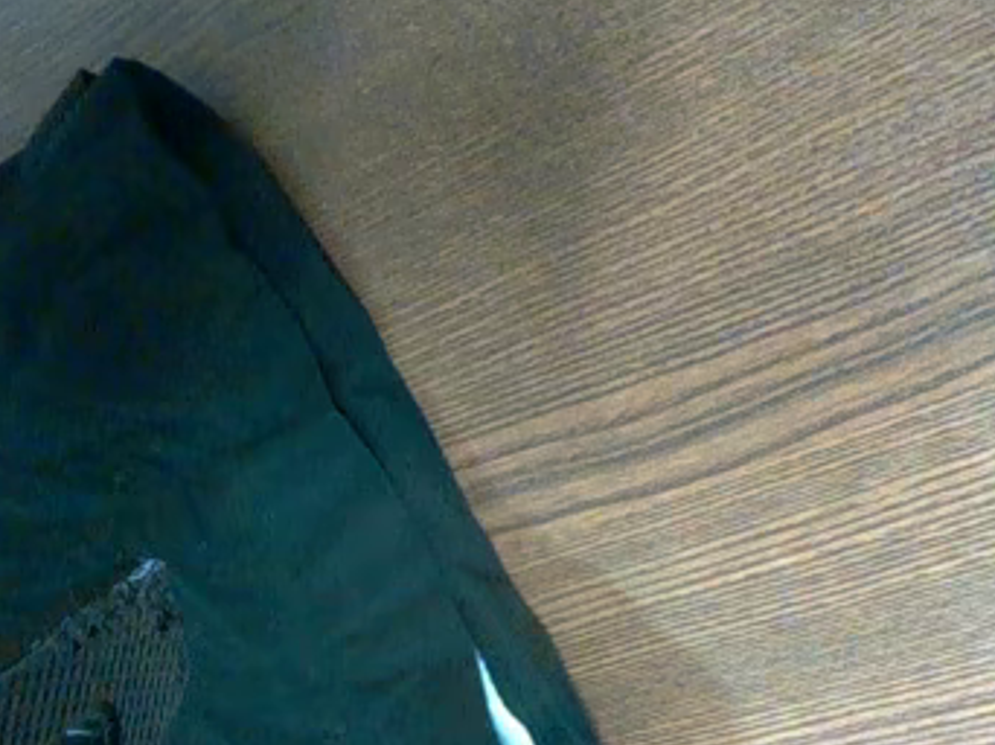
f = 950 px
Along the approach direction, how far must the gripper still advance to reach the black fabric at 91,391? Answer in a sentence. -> The black fabric at 91,391 lies ahead of the gripper tips, along the gripper axis, by 19.4 centimeters.
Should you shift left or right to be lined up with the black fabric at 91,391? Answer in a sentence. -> Compared with the jaws, the black fabric at 91,391 is off to the left.
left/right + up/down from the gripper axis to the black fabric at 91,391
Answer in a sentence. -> The alignment correction needed for the black fabric at 91,391 in the tool frame is 17.6 centimeters to the left and 9.5 centimeters down.
